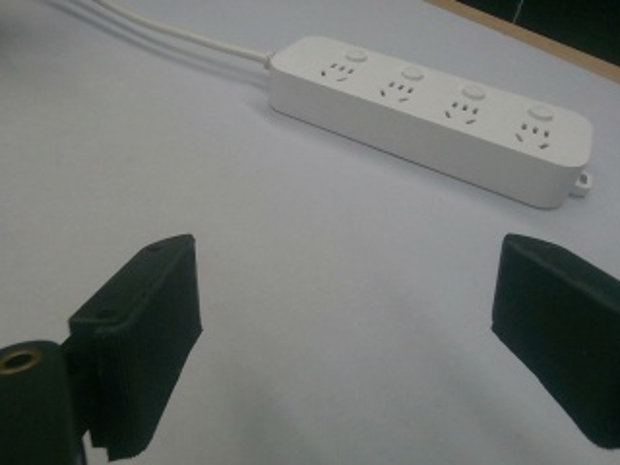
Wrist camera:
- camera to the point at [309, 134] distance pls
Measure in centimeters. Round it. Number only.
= 28
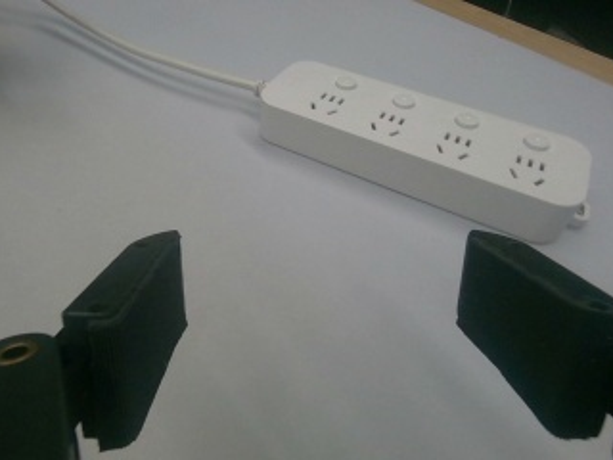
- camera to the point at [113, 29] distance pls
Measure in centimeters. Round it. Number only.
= 39
